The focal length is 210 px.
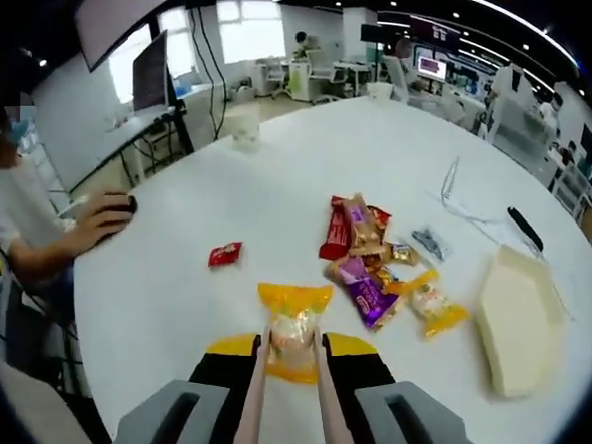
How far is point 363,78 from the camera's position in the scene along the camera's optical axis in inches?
119.02

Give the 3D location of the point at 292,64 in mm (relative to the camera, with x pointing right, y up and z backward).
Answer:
(-39, 2801, -3003)

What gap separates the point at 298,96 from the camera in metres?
3.408

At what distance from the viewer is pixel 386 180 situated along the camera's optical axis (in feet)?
1.070

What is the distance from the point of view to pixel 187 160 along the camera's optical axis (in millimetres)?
432

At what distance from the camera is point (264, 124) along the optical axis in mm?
536

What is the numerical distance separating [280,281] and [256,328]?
56 millimetres

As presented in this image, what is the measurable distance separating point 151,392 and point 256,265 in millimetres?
192

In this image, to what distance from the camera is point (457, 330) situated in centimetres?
15.2

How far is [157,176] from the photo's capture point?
401 mm

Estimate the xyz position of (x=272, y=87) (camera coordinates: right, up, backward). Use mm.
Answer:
(-464, 2823, -3783)

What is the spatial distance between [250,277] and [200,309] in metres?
0.066

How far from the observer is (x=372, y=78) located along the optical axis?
9.889ft

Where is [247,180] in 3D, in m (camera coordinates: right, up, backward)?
(-0.080, 0.070, -0.346)

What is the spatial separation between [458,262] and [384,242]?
11.0 centimetres

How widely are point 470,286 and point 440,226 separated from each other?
0.099m

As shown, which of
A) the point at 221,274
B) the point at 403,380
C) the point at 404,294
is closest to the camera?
the point at 403,380

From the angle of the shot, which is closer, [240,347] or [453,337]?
[240,347]

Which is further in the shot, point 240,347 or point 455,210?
point 455,210

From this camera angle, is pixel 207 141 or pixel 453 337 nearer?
pixel 453 337

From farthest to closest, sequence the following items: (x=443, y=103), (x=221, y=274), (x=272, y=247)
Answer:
1. (x=443, y=103)
2. (x=272, y=247)
3. (x=221, y=274)

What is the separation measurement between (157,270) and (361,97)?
0.928m

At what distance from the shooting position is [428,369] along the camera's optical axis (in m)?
0.132
